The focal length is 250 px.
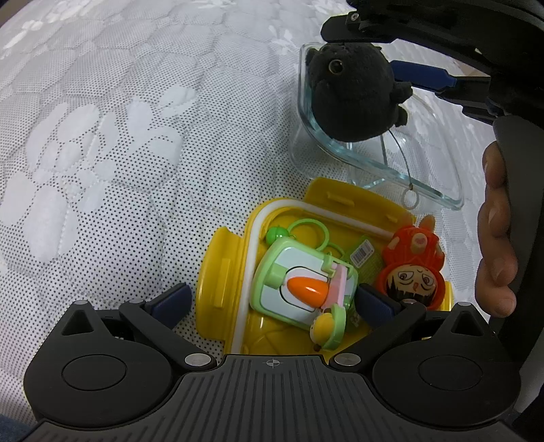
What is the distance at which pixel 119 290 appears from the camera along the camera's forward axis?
6.44 inches

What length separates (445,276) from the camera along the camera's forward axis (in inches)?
12.11

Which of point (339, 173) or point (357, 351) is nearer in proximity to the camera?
point (357, 351)

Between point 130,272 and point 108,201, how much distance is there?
0.063 m

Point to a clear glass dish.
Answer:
(435, 193)

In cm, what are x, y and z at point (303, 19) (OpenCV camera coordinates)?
(6.4, -43.7, 40.5)

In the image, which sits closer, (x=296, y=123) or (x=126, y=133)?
(x=126, y=133)

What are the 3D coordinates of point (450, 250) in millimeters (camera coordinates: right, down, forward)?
(280, 39, 330)

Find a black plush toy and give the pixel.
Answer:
[350, 91]

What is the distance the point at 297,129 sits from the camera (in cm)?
27.8

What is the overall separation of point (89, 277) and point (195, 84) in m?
0.227

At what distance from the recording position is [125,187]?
0.188m

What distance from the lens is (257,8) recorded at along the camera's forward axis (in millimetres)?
361

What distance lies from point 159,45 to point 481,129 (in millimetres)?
1030

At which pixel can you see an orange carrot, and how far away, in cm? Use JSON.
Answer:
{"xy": [299, 286], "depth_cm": 13.0}

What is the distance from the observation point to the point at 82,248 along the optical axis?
0.160 m

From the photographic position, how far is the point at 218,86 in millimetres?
258

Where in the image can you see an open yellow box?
[218, 272]

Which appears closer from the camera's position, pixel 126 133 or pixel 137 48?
pixel 126 133

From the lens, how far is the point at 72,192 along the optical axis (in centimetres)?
16.7

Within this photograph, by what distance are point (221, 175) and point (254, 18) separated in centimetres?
34.5
